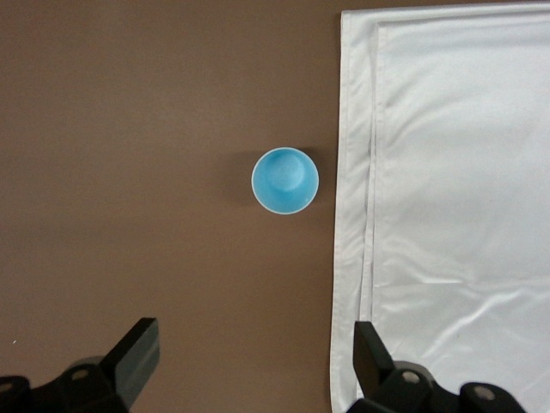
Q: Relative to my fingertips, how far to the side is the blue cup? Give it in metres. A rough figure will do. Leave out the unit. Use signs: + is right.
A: 0.02
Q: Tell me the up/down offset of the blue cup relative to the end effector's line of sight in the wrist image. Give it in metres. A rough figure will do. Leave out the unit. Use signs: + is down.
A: -0.08
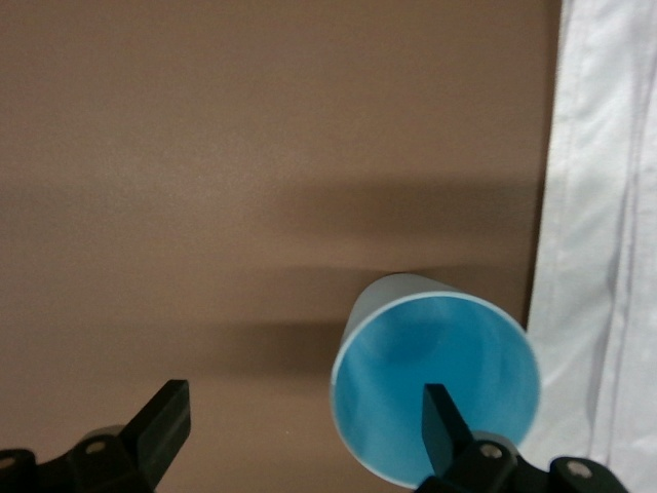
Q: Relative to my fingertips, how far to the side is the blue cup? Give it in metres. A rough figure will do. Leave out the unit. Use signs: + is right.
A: 0.06
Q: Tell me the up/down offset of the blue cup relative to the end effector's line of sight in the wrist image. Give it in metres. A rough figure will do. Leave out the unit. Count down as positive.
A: -0.01
